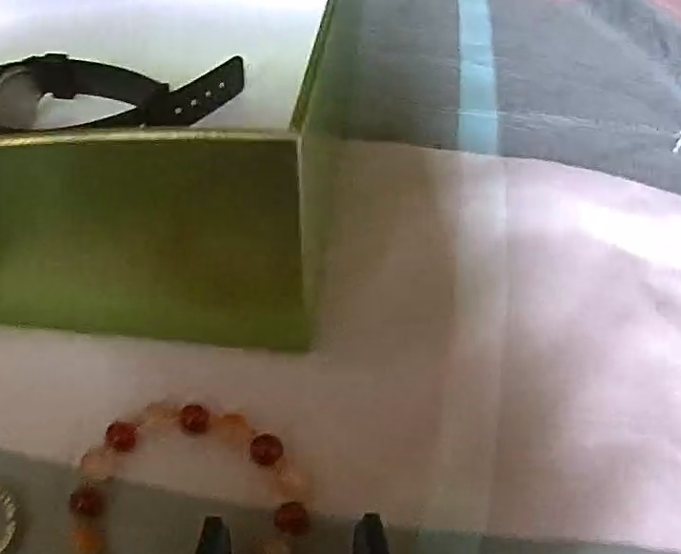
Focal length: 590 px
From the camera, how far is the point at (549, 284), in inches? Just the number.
6.7
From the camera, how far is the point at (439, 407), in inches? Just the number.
5.7
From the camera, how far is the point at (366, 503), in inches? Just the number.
5.1
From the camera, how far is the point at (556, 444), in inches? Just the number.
5.5
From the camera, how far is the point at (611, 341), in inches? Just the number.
6.3
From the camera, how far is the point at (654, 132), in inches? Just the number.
8.7
